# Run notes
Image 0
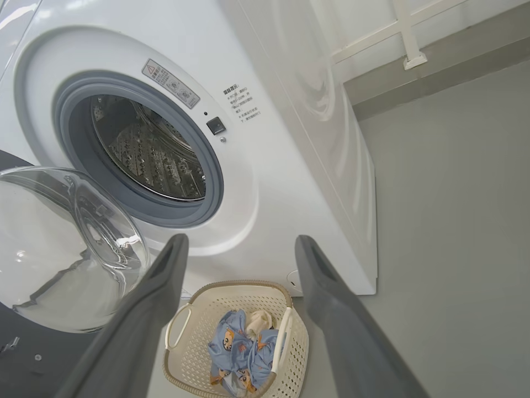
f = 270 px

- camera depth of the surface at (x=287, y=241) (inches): 20.1
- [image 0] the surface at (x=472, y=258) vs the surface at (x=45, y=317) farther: surface at (x=472, y=258)
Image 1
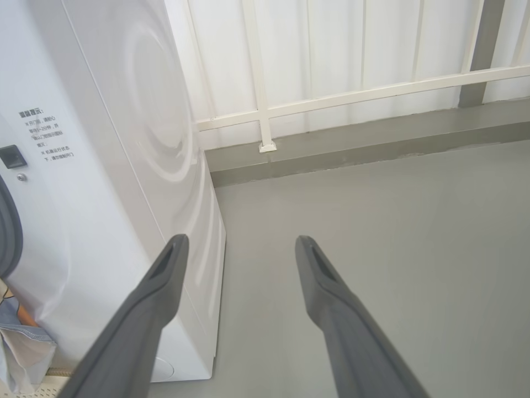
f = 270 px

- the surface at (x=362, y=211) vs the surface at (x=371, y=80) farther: surface at (x=371, y=80)
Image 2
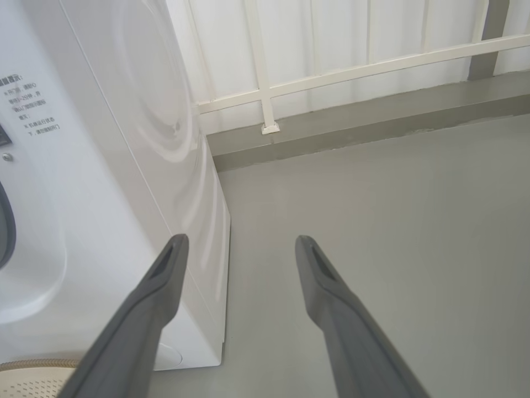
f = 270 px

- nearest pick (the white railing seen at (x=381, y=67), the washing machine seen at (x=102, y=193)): washing machine
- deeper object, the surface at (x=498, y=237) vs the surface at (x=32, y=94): surface at (x=498, y=237)
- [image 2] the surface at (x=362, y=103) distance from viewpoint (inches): 49.8
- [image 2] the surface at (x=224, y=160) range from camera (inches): 44.2
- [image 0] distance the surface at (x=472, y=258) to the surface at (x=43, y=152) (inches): 35.7
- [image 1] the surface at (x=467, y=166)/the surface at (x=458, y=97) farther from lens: surface at (x=458, y=97)
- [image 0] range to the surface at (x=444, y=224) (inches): 25.5
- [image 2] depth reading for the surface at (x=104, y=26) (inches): 10.5
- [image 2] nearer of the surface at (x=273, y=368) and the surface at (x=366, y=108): surface at (x=273, y=368)
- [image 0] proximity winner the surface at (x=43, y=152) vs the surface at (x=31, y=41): surface at (x=31, y=41)
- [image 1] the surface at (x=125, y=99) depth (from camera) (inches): 12.1
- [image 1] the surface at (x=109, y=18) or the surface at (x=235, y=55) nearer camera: surface at (x=109, y=18)
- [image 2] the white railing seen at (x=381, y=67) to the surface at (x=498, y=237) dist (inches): 29.2
